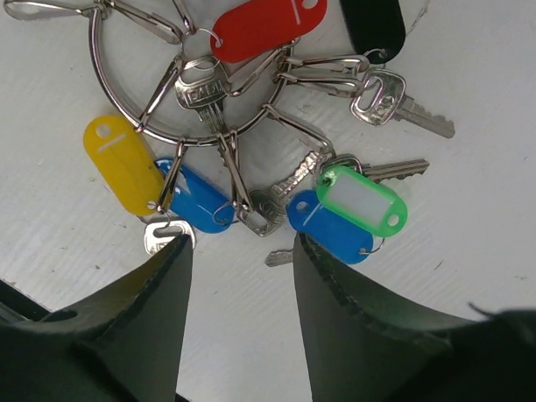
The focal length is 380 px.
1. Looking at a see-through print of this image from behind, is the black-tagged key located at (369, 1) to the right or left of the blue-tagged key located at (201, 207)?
left
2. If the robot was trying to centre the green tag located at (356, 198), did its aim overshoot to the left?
yes
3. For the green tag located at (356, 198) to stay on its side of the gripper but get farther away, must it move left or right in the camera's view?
right
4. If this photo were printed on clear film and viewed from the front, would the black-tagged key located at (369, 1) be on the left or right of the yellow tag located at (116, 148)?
right
